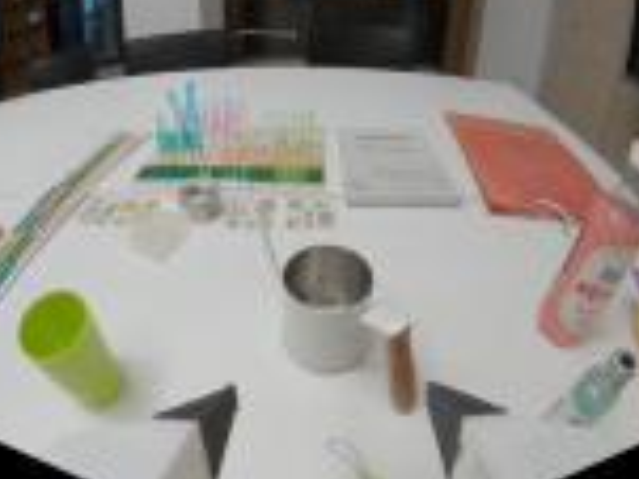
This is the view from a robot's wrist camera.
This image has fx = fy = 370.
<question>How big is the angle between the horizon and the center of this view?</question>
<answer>Around 40°</answer>
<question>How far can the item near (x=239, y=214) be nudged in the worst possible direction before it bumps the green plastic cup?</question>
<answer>Around 0.226 m</answer>
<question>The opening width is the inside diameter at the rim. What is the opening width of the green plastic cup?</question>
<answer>Around 0.069 m</answer>
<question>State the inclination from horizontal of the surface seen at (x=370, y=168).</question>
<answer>Around 1°</answer>
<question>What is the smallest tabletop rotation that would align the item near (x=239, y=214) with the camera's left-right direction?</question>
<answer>Around 3°</answer>
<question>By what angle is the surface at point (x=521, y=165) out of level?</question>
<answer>Around 1°</answer>
